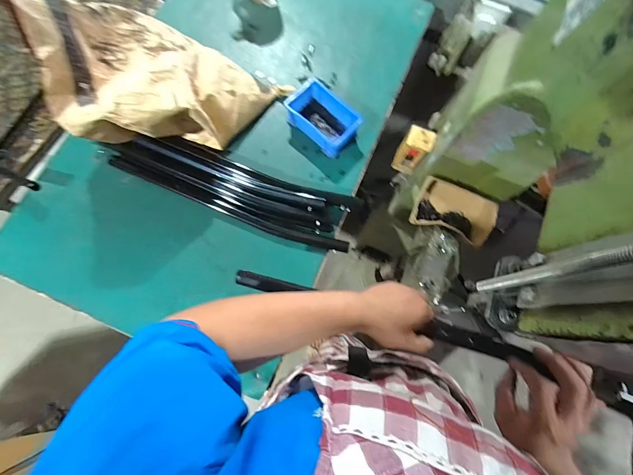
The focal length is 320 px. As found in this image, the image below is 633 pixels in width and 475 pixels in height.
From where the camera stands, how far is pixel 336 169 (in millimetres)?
700

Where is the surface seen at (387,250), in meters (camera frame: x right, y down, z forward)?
(0.291, 0.052, 1.306)

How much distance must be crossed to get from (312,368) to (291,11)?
835 mm

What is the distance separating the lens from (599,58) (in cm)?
26.9

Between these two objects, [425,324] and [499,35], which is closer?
[425,324]

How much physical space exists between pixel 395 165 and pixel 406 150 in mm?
71

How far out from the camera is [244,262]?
0.643 meters

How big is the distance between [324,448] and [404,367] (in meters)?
0.277

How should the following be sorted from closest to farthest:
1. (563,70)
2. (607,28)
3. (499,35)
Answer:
1. (607,28)
2. (563,70)
3. (499,35)

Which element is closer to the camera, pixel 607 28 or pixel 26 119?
pixel 607 28

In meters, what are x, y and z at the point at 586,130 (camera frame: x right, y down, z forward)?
(0.214, -0.085, 0.255)

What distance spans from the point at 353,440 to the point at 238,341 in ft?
0.503

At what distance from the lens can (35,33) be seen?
42.9 cm

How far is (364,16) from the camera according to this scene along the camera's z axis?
2.735 ft

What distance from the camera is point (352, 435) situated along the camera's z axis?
22.4 centimetres

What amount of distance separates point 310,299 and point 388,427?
157mm

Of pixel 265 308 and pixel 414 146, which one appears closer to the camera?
pixel 265 308

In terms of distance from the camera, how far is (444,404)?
391mm

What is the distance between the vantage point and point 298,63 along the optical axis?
76.6 cm

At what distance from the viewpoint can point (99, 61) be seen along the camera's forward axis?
512mm

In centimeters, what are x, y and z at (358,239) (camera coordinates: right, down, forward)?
(18.1, 1.0, 137.3)

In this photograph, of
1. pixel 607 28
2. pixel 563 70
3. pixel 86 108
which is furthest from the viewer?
pixel 86 108
